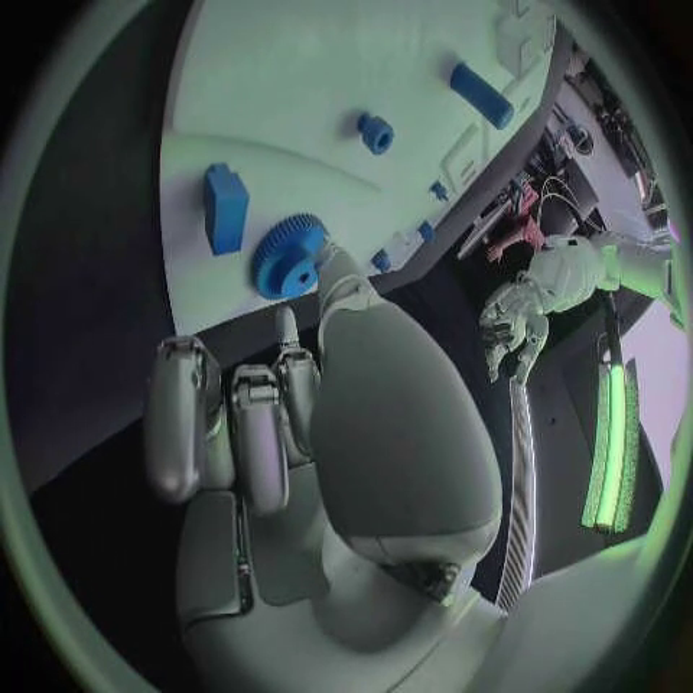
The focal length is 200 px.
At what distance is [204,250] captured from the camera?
0.082 meters

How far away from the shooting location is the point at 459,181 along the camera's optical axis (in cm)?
19.5

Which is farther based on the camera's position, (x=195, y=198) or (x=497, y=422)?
(x=497, y=422)

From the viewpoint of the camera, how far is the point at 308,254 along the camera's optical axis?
119mm

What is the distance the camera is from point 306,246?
119mm

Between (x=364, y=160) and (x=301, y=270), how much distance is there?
0.068m

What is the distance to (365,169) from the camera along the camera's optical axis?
0.102m

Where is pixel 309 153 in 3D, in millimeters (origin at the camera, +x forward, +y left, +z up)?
(71, 14, 70)

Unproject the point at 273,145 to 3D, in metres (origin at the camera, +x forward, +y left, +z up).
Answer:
(0.059, 0.027, 0.064)

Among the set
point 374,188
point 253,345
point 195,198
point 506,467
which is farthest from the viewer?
point 506,467

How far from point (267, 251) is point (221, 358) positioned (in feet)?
0.467

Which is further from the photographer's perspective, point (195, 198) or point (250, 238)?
point (250, 238)

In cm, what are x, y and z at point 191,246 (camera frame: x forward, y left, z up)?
(7.5, 7.4, 4.0)

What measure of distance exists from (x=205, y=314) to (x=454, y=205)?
389mm

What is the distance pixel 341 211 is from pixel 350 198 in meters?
0.011

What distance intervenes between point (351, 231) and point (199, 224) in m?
0.127

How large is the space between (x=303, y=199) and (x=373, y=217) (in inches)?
3.48

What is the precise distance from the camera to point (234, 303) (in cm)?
13.6

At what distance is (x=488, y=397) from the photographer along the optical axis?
1278mm

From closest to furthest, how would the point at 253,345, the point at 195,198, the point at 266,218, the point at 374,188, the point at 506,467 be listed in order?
the point at 195,198
the point at 266,218
the point at 374,188
the point at 253,345
the point at 506,467

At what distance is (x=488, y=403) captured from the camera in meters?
1.239

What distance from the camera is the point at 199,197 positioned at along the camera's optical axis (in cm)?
6.1

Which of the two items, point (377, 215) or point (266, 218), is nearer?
point (266, 218)
